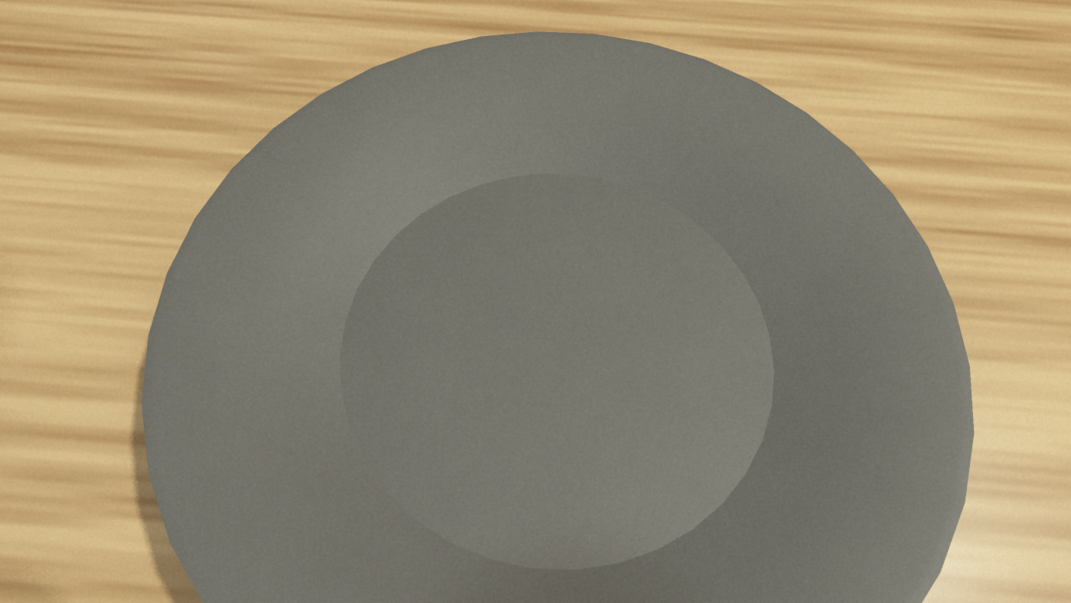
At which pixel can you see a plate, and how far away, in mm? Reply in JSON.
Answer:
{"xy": [556, 347], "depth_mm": 213}

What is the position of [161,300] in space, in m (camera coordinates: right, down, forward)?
(-0.095, 0.000, 0.200)

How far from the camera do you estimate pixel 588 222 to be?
233 millimetres

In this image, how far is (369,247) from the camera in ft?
0.741

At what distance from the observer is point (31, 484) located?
0.644 feet

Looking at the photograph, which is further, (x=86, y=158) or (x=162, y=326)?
(x=86, y=158)

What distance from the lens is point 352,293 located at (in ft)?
0.720

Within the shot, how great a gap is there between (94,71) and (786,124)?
226 millimetres

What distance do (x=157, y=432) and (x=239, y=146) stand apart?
10.4cm

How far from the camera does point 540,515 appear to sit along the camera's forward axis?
0.191m

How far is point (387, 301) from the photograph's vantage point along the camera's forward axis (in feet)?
0.718

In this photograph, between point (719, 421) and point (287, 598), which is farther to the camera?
point (719, 421)

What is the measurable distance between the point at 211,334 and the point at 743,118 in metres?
0.163

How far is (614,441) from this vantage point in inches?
7.90

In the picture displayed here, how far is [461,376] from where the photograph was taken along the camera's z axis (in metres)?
0.208

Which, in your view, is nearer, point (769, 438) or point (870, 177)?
point (769, 438)

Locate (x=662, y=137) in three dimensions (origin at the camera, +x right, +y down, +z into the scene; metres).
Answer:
(0.039, -0.050, 0.241)

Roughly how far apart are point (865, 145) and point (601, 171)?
0.291 ft
